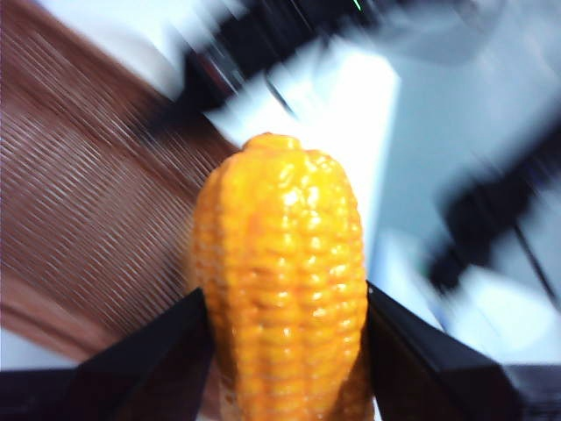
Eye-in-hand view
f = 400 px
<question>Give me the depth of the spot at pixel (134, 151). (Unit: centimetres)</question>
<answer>About 36.4 cm.</answer>
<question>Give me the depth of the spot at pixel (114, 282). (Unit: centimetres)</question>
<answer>About 32.7 cm.</answer>
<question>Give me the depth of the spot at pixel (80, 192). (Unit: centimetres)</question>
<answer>About 34.2 cm.</answer>
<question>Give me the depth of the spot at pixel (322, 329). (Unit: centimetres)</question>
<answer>About 9.5 cm.</answer>
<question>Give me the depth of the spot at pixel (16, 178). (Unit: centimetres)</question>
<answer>About 33.0 cm.</answer>
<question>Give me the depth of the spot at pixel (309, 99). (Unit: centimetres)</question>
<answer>About 62.2 cm.</answer>
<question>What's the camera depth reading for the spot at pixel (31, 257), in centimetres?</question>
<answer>About 31.0 cm.</answer>
